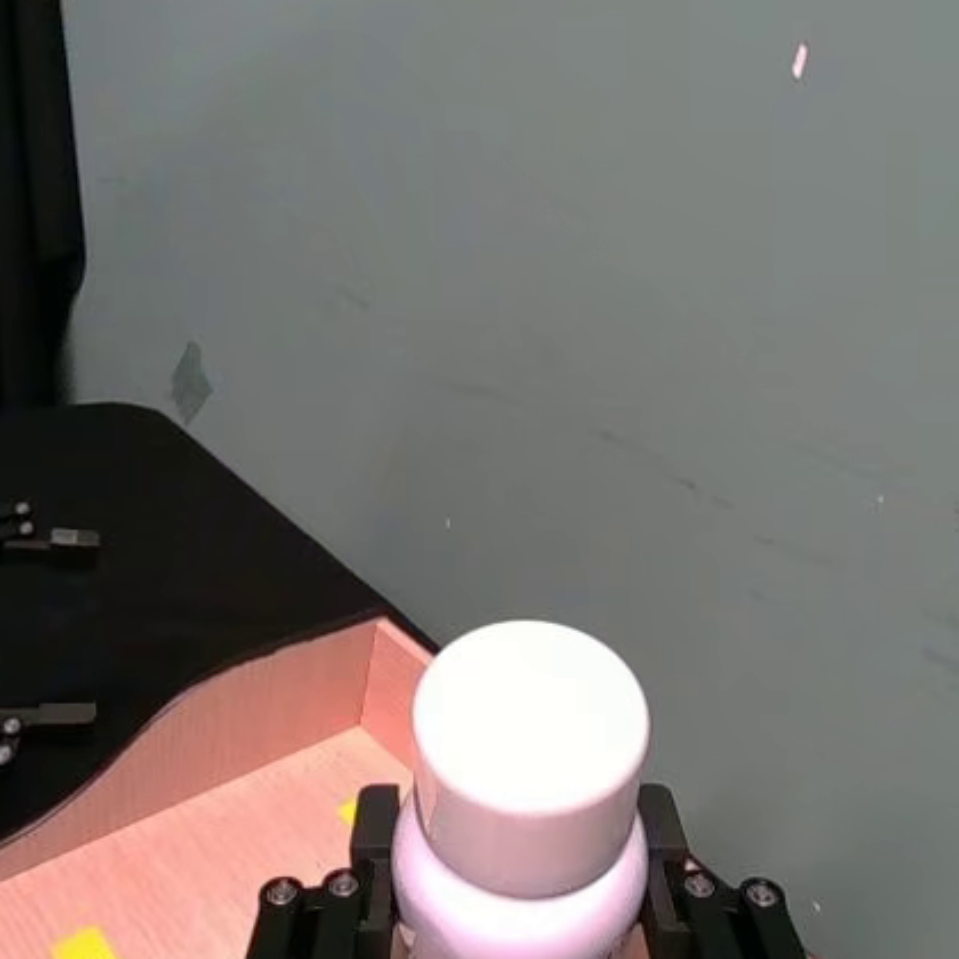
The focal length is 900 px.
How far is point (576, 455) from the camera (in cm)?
48.3
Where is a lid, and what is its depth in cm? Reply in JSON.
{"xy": [528, 708], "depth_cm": 12.8}
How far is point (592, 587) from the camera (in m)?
0.49
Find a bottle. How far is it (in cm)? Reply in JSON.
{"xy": [517, 841], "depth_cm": 12.0}
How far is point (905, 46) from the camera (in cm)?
32.7
